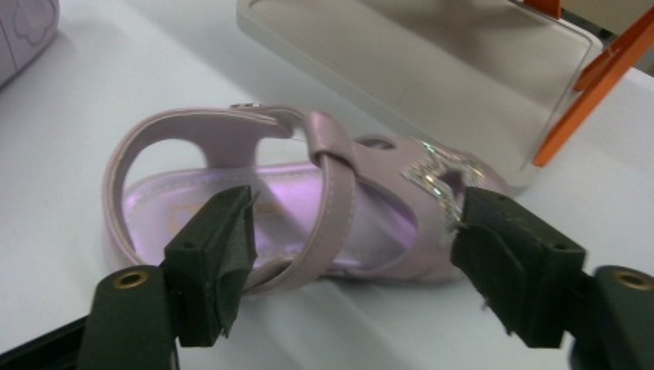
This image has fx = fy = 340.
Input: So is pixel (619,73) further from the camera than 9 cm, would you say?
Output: yes
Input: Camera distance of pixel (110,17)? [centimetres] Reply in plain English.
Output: Pixel (110,17) lies at roughly 23.4 cm from the camera.
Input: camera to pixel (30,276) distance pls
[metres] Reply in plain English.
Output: From where the picture was taken, pixel (30,276) is about 0.134 m away.
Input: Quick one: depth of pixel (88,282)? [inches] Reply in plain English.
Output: The distance from the camera to pixel (88,282) is 5.4 in.
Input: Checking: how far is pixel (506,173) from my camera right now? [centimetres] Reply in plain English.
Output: The distance between the lens and pixel (506,173) is 20.1 cm.
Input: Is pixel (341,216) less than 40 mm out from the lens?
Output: no
